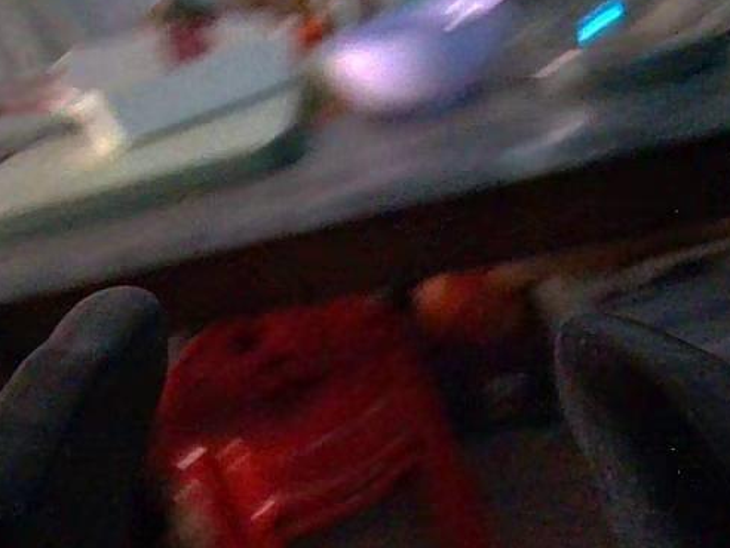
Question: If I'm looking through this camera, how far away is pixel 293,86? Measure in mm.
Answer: 552 millimetres

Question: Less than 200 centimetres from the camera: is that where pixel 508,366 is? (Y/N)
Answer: Y

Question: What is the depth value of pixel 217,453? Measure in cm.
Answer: 61.2 centimetres

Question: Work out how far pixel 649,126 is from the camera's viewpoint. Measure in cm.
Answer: 35.3 centimetres

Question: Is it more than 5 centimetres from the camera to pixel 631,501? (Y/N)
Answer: Y

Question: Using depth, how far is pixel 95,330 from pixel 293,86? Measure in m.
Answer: 0.506 metres

